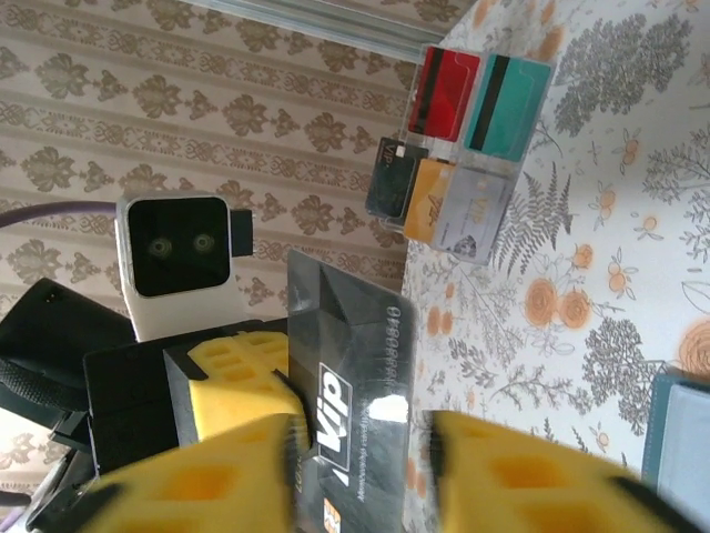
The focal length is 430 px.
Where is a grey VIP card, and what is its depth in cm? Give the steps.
Location: (474, 202)
Edges: (457, 257), (485, 174)
Apparent span = √((485 - 457)² + (257 - 174)²) = 88 px
Actual span ≈ 8.9 cm
Depth = focal length · actual span / apparent span = 430 · 8.9 / 88 = 43.5 cm
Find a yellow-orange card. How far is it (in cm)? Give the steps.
Location: (435, 172)
Edges: (416, 238), (437, 162)
Apparent span = √((437 - 416)² + (238 - 162)²) = 79 px
Actual span ≈ 8.4 cm
Depth = focal length · actual span / apparent span = 430 · 8.4 / 79 = 45.7 cm
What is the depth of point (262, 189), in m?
0.71
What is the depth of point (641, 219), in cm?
27.3
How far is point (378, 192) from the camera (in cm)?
50.4
